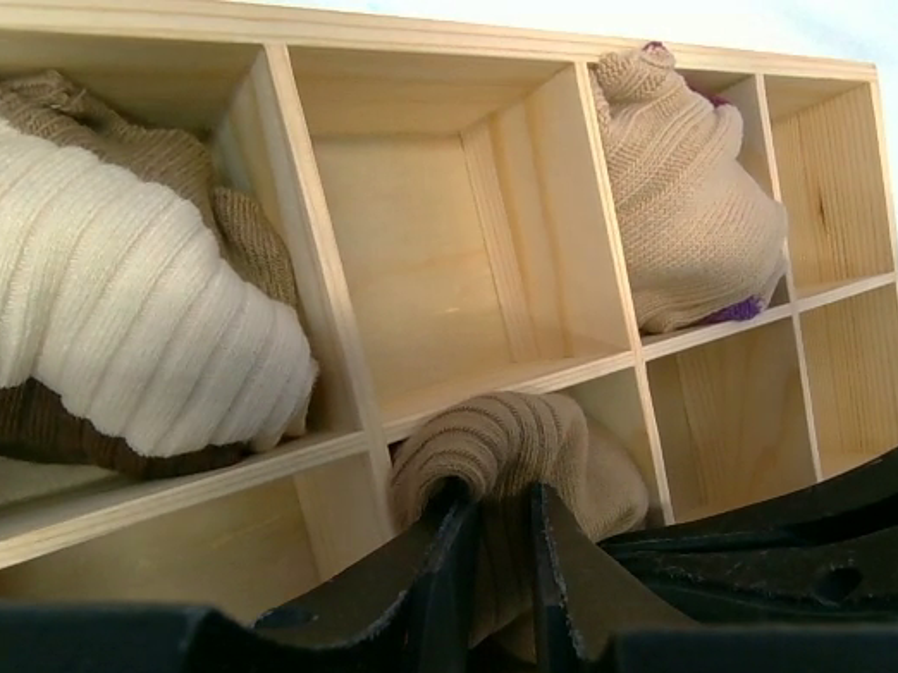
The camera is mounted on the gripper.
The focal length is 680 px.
From where the picture was taken, the plain tan-brown ribbed fabric sock at x=701, y=231 is about 7.0 in away.
